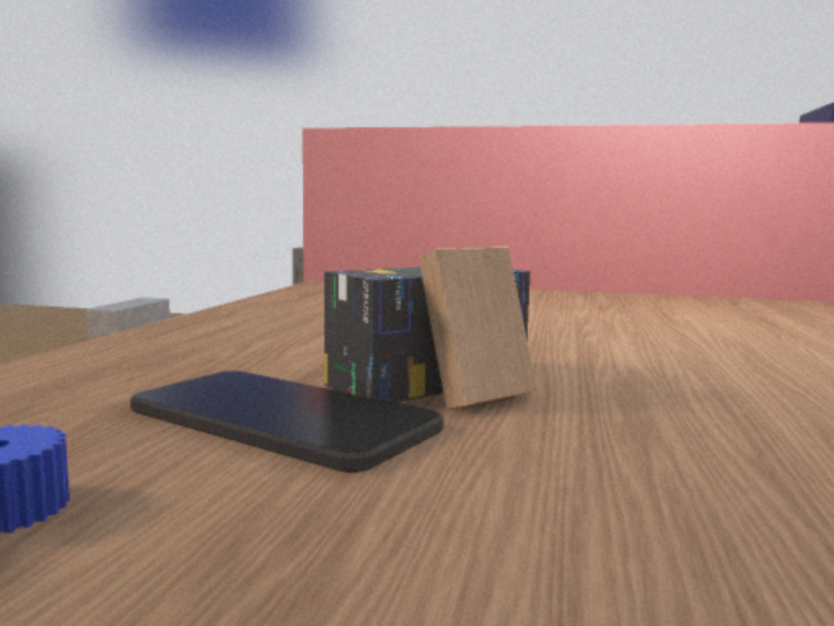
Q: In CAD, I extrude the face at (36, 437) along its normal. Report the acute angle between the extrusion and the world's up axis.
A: 0 deg
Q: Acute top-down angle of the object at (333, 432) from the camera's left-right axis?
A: 33 deg
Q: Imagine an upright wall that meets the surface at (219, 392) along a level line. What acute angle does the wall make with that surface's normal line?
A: 0 deg
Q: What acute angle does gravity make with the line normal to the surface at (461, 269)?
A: 71 deg
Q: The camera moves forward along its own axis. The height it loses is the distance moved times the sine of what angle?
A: 9 deg
